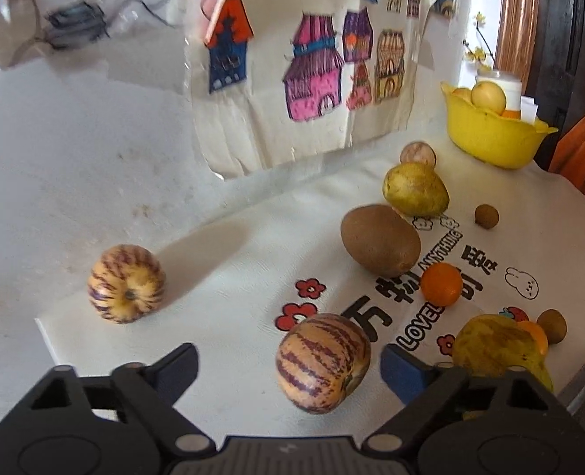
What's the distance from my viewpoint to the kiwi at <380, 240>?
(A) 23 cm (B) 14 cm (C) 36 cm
(A) 23 cm

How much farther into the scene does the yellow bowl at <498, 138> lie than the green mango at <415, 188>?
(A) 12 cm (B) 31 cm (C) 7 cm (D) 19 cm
(A) 12 cm

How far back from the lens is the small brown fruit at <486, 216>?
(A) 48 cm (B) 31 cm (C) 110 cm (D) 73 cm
(B) 31 cm

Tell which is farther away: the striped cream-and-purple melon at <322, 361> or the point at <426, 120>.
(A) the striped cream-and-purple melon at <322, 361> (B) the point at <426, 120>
(B) the point at <426, 120>

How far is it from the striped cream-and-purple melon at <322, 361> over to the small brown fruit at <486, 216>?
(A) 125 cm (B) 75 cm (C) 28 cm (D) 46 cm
(C) 28 cm

